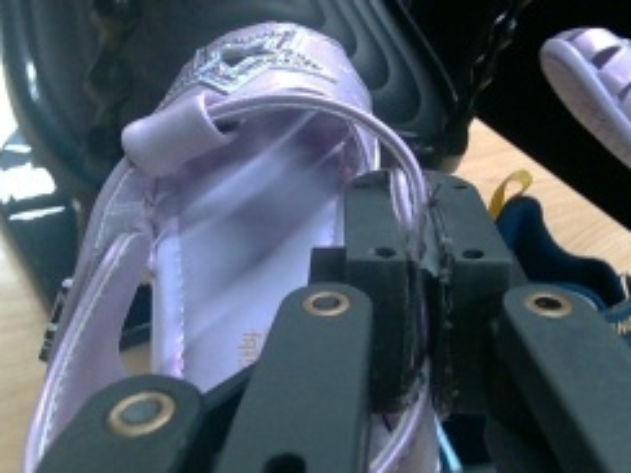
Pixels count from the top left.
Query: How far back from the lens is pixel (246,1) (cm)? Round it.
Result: 33
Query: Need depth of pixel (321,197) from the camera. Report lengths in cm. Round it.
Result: 14
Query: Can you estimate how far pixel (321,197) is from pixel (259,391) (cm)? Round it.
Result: 8
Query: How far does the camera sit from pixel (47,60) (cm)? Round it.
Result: 24
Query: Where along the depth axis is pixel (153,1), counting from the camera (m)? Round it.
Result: 0.30
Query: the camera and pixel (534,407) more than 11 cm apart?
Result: No.
